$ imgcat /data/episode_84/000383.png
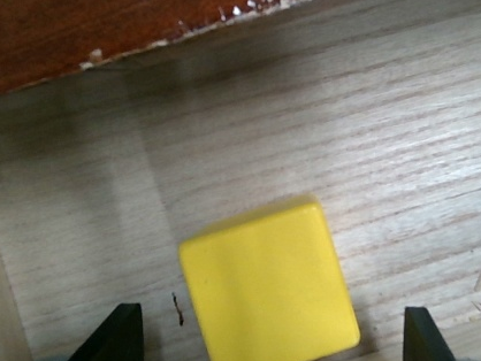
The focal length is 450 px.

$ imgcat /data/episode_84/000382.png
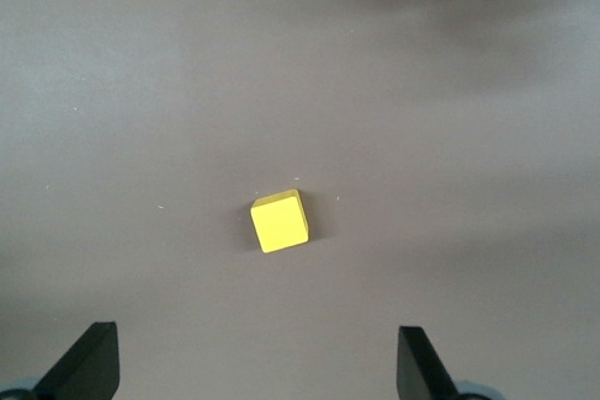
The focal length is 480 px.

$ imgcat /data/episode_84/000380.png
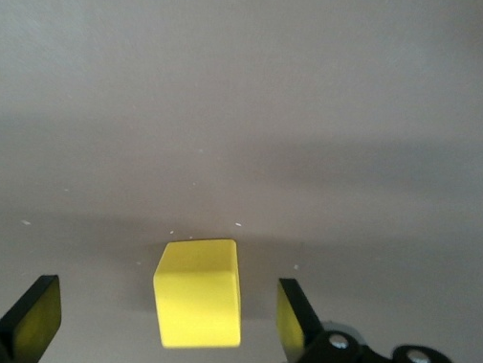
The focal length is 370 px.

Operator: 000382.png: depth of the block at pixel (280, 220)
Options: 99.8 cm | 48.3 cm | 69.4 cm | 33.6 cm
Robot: 48.3 cm
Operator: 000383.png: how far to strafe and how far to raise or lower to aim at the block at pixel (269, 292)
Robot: left by 0.1 cm and up by 1.8 cm
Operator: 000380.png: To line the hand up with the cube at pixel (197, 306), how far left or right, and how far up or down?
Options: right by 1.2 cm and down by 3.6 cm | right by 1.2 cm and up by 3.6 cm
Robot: right by 1.2 cm and down by 3.6 cm
